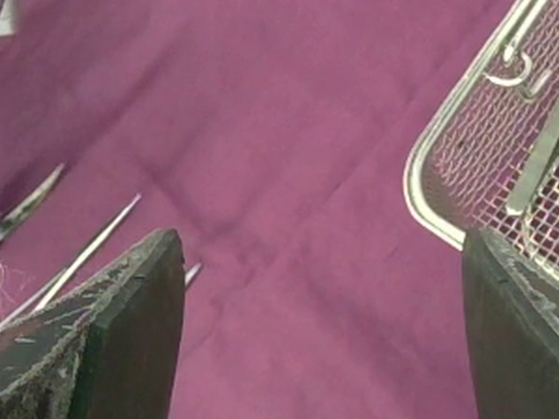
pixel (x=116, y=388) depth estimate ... 10.6 centimetres
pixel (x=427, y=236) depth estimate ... 37.3 centimetres
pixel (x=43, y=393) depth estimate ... 8.2 centimetres
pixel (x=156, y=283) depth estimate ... 12.6 centimetres
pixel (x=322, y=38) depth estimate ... 45.5 centimetres
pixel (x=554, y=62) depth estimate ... 33.3 centimetres
